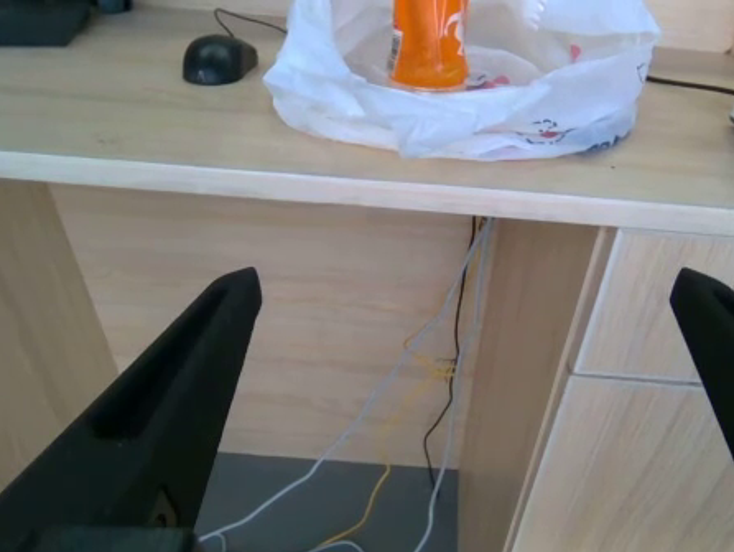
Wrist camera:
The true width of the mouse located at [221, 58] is 65 millimeters.
